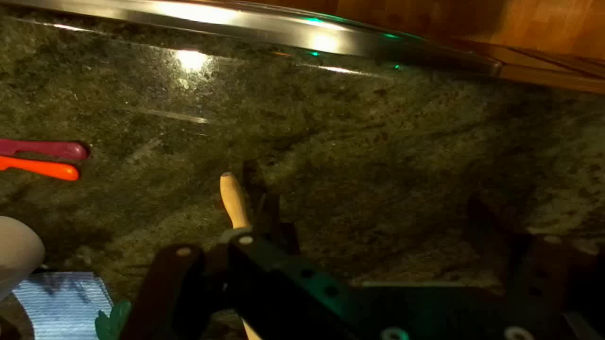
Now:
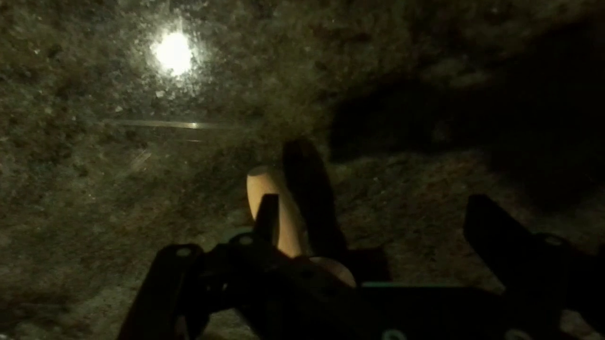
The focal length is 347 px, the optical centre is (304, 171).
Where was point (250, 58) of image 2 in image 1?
[229, 119]
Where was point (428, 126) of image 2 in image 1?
[314, 162]
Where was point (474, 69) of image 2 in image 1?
[335, 138]
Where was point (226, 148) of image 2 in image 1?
[214, 160]
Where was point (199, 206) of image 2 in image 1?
[196, 188]
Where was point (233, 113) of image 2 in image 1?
[219, 143]
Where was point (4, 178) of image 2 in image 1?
[94, 160]
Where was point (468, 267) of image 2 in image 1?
[339, 240]
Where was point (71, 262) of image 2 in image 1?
[120, 211]
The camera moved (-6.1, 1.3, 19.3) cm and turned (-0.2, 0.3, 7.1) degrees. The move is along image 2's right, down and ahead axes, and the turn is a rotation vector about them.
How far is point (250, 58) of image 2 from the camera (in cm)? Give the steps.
In image 1: (229, 119)
Lens distortion: small
Without the rotation = (229, 119) rotated by (0.2, -0.3, -7.1) degrees = (221, 128)
Disparity in y = 128 - 58 = 70 px
Pixels from centre = 128 - 171 = -43 px
Depth = (focal length × move down - pixels from centre × move ahead) / disparity = (347 × 1.3 - (-43) × 19.3) / 70 = (451.1 - (-829.9)) / 70 = 1281 / 70 = 18.3 cm
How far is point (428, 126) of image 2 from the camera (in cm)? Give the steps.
In image 1: (314, 162)
Lens distortion: small
Without the rotation = (314, 162) rotated by (0.2, -0.3, -7.1) degrees = (311, 160)
Disparity in x = 311 - 428 = -117 px
Pixels from centre = 311 - 304 = 7 px
Depth = (focal length × move right - pixels from centre × move ahead) / disparity = (347 × (-6.1) - 7 × 19.3) / (-117) = (-2116.7 - 135.1) / (-117) = -2251.8 / (-117) = 19.2 cm
